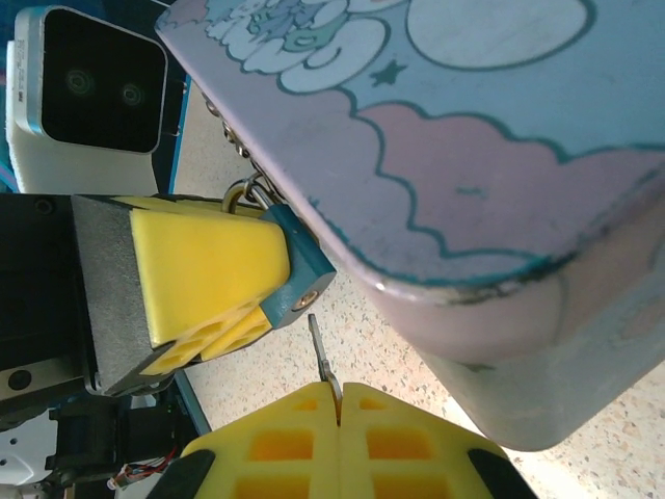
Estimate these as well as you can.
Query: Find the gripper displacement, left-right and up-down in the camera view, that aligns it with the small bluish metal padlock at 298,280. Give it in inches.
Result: left by 0.4 inches, up by 0.9 inches
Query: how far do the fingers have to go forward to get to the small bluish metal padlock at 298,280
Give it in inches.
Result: about 0.7 inches
